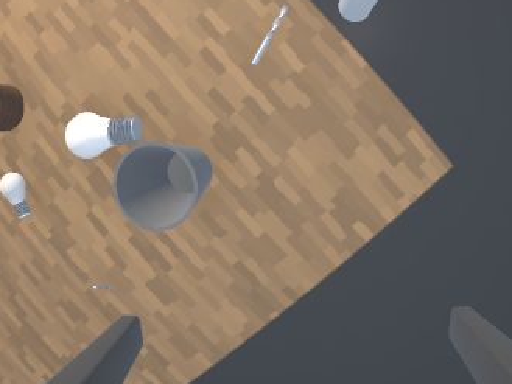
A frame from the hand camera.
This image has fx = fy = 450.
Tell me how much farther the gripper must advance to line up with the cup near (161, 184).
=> 11.0 inches
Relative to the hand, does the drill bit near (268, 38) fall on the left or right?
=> left
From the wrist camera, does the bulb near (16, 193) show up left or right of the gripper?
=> left
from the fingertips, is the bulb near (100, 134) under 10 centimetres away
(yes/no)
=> no
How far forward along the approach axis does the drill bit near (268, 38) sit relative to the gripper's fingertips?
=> 11.9 inches
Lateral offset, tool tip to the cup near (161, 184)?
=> left by 4.8 inches
